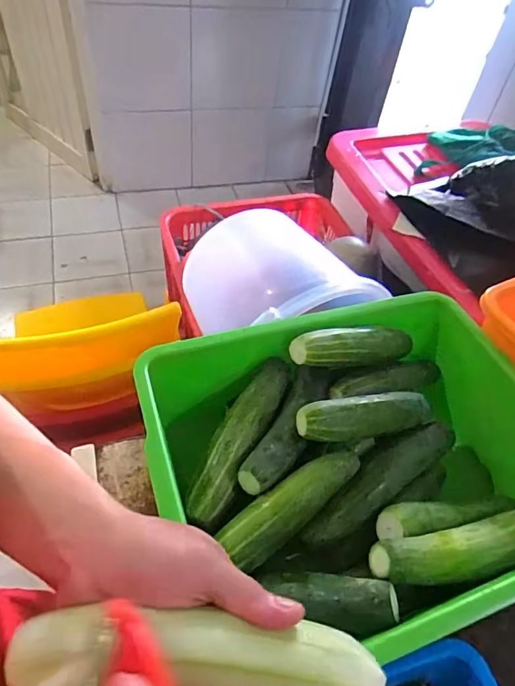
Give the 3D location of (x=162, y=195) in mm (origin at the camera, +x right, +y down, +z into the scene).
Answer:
(-492, -761, 2389)

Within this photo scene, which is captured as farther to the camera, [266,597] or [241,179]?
[241,179]

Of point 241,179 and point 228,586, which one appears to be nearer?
point 228,586

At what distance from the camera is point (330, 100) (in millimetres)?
2368

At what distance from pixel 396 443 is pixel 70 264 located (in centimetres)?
173.1

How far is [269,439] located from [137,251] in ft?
5.379

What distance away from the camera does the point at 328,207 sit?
45.16 inches

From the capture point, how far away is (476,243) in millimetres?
842

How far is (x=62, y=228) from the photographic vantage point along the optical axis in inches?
79.73

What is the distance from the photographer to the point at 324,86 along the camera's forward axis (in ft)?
7.805

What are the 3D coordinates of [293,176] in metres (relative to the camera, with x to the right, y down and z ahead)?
(0.201, -0.934, 2.586)

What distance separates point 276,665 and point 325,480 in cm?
21.7

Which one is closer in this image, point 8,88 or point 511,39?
point 511,39

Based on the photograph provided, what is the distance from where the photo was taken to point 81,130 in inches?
84.25

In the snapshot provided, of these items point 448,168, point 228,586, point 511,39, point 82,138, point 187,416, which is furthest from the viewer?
point 82,138

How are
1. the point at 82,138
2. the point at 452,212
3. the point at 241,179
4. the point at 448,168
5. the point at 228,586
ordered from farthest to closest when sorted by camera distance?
the point at 241,179, the point at 82,138, the point at 448,168, the point at 452,212, the point at 228,586

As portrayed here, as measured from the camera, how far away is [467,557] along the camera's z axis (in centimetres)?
38.9

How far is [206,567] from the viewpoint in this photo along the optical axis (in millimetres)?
237

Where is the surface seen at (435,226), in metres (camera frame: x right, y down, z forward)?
(0.344, -0.226, 0.893)

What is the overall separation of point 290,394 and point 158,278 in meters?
1.517

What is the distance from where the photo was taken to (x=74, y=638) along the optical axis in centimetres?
21.4

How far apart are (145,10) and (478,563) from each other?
2009 millimetres

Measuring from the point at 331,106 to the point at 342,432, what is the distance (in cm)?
234.3
